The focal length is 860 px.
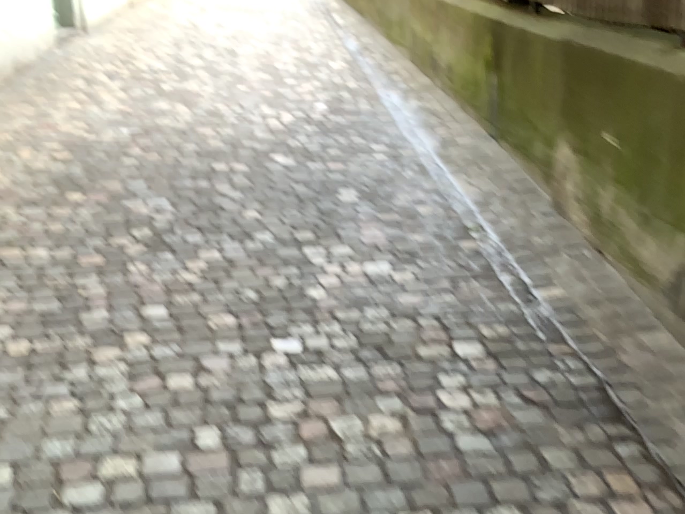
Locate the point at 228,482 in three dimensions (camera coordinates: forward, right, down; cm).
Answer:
(217, -29, 57)

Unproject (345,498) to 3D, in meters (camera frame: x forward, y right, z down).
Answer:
(2.12, 0.01, 0.59)

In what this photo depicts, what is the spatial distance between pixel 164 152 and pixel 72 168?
56cm

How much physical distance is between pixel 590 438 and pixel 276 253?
164 cm

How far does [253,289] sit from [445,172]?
1.82m

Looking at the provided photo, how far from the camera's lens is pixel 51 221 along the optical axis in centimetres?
391

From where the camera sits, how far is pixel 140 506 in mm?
2082

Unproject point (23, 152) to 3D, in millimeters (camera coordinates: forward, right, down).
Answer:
(4966, -1824, -597)

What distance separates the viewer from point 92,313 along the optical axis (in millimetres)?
3047

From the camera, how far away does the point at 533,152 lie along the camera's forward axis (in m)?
4.45

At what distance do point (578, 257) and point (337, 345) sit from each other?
1248 mm

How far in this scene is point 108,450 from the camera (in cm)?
229

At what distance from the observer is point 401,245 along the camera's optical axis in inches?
146

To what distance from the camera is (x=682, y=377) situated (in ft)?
8.60

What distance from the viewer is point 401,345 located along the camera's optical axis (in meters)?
2.85

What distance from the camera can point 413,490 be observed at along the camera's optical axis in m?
2.15

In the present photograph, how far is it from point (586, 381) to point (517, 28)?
239 cm
